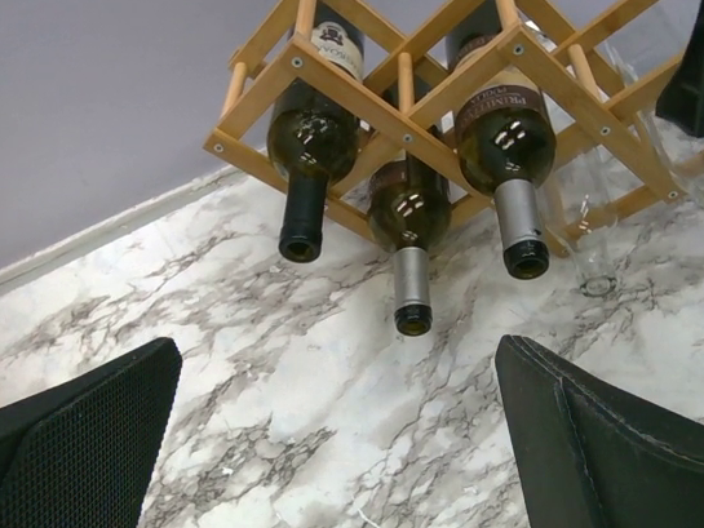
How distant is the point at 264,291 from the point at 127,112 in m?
0.23

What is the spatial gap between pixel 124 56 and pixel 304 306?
0.29 m

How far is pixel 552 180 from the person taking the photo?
52.6 cm

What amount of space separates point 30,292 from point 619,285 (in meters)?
0.59

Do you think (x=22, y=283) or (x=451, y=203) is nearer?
(x=451, y=203)

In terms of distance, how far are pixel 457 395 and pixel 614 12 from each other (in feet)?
1.15

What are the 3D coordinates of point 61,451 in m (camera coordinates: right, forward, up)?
(-0.047, 0.091, -0.031)

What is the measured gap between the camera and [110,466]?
0.355 feet

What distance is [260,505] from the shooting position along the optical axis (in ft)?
1.40

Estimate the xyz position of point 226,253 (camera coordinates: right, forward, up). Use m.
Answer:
(-0.131, 0.592, 0.010)

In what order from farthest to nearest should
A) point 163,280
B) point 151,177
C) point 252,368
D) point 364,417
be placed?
point 151,177 → point 163,280 → point 252,368 → point 364,417

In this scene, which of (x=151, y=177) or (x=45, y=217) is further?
(x=151, y=177)

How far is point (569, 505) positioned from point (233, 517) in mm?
380

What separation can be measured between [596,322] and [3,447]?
50.2 cm

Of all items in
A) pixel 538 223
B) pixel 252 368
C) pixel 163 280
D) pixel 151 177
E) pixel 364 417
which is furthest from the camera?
pixel 151 177

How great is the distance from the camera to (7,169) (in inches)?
21.51

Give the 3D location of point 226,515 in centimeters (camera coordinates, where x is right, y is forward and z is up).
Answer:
(-9.6, 42.4, -19.3)

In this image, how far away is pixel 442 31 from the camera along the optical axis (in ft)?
1.60

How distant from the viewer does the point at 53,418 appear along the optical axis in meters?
0.09

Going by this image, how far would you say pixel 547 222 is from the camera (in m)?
0.52

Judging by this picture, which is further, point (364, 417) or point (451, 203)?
point (451, 203)

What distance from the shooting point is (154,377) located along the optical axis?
0.13m

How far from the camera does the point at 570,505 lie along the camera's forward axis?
9.9 cm
